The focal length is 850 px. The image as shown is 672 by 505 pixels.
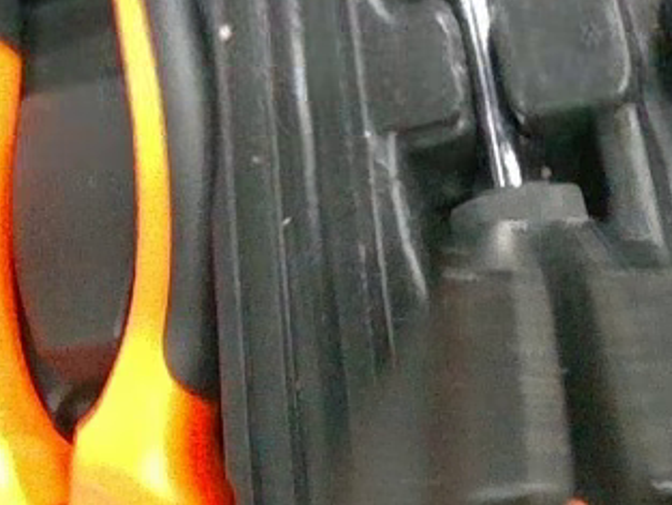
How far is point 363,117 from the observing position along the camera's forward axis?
123 millimetres

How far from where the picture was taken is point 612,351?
66mm

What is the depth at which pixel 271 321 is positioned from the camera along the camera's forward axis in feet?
0.385

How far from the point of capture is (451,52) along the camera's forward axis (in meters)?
0.120

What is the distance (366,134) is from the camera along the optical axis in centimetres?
12.2

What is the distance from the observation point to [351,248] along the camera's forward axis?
11.8cm

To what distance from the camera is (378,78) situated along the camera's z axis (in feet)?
0.407

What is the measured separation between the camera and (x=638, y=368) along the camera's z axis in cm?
6.5

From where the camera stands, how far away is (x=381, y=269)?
0.382 feet

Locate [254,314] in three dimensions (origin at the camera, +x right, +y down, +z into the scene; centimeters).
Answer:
(-1.1, 0.8, 11.9)
